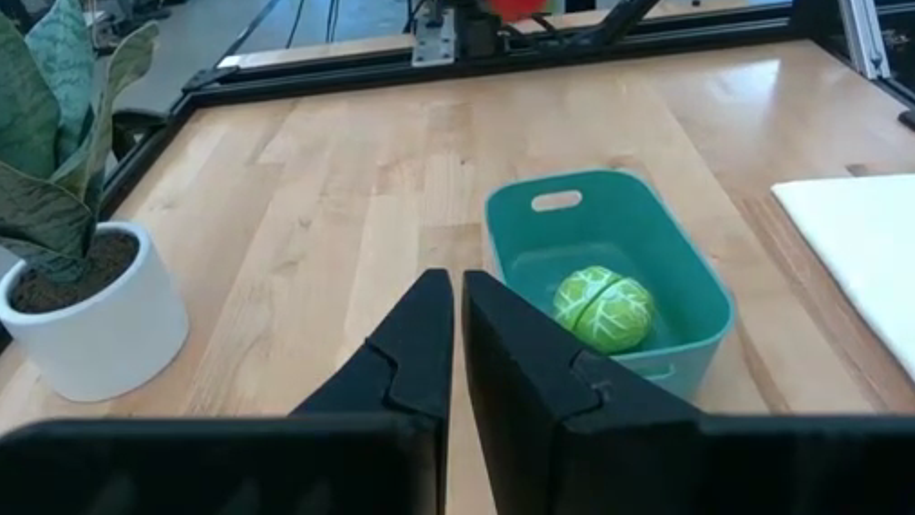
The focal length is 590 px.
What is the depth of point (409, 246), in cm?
45.0
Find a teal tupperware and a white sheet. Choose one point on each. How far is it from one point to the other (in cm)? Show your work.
Teal tupperware: at (615, 232), depth ≈ 39.8 cm
White sheet: at (890, 226), depth ≈ 37.7 cm
Gap across the image ≈ 17.3 cm
Depth gap = 39.8 - 37.7 = 2.1 cm
Straight-line distance = √(gap across the image² + depth gap²) = √(17.3² + 2.1²) = 17.4 cm
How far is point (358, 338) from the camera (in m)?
0.379
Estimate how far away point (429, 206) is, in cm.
48.9
